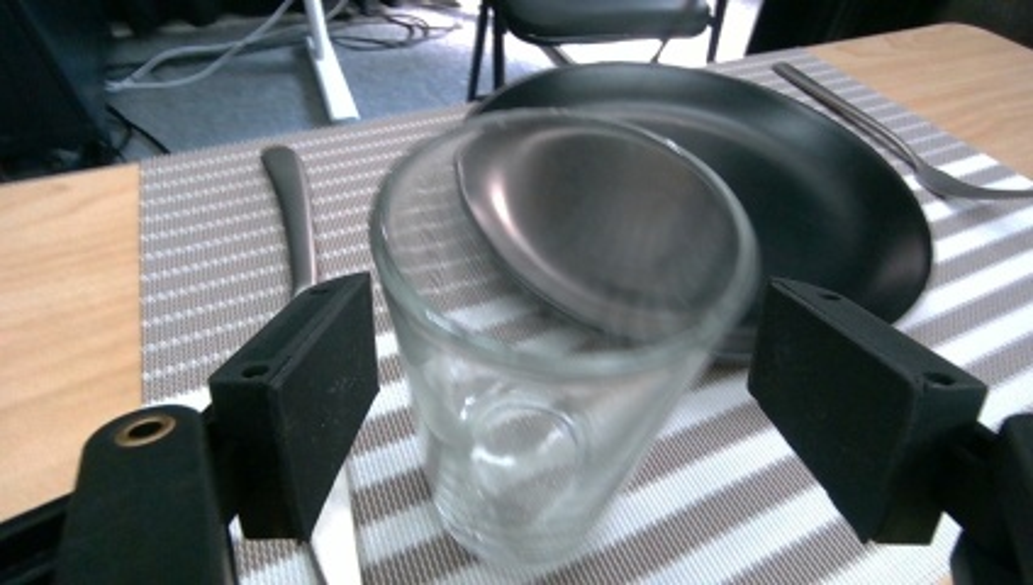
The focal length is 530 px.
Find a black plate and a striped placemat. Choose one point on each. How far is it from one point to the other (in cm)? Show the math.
Black plate: pixel (834, 213), depth ≈ 25.0 cm
Striped placemat: pixel (722, 517), depth ≈ 16.6 cm
Offset across the image ≈ 13.9 cm
Depth offset = 25.0 - 16.6 = 8.4 cm
Distance = √(offset across the image² + depth offset²) = √(13.9² + 8.4²) = 16.2 cm
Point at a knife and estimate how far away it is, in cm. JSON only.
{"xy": [332, 544], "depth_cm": 15.1}
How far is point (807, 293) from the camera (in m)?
0.089
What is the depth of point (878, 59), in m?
0.402
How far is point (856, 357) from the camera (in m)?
0.075
